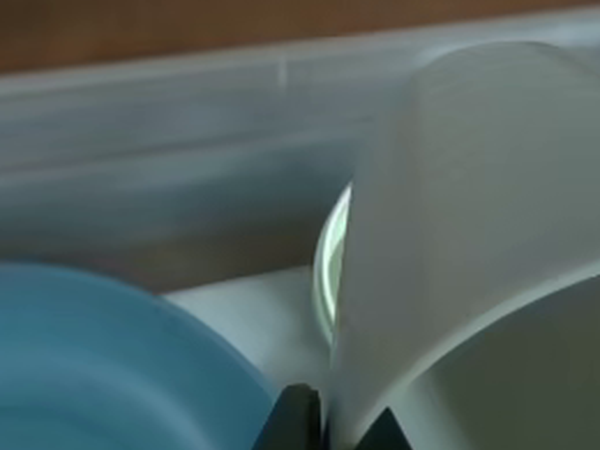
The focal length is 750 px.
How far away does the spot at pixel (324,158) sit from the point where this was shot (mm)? 247 mm
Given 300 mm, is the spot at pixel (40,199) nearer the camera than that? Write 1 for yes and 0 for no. 1
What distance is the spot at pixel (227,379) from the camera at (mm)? 236 mm
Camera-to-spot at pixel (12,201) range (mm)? 234 mm
